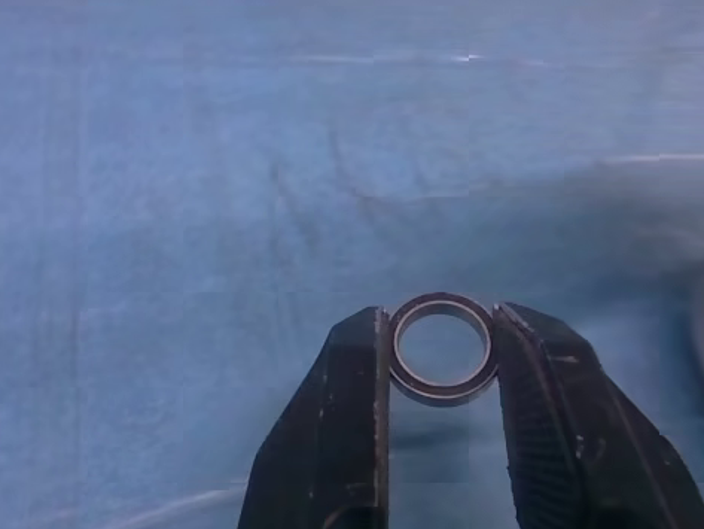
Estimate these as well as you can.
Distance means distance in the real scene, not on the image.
Question: How far apart, point to point, are the spot at pixel (509, 90) and the spot at pixel (411, 446)?
Answer: 14.2 centimeters.

Question: For my depth test, please say which of the spot at pixel (97, 85) and the spot at pixel (411, 446) is the farther object.
Answer: The spot at pixel (97, 85).

Question: Which sits further from the lens, the spot at pixel (238, 435) or the spot at pixel (509, 90)?
Answer: The spot at pixel (509, 90).

Question: At what distance from the camera does the spot at pixel (64, 413) appear?
Answer: 11.2 centimeters.

Question: i need the depth for the spot at pixel (112, 263)
Answer: 13.7 centimeters.

Question: What's the z-distance of the spot at pixel (685, 416) from the camera?
Answer: 12.5 centimeters.

